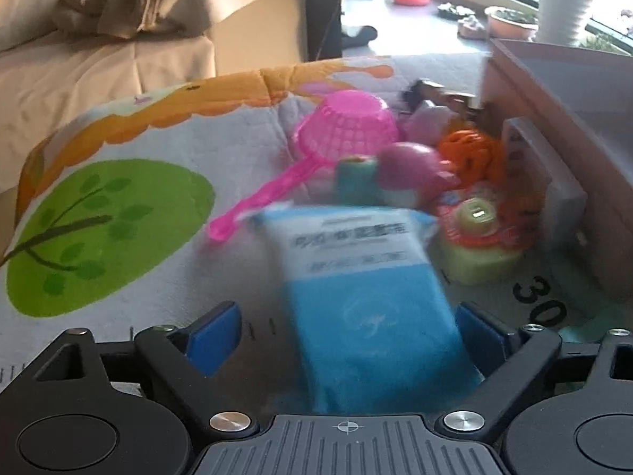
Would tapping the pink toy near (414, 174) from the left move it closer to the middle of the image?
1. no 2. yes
1
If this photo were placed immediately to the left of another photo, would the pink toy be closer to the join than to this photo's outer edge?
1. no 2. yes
2
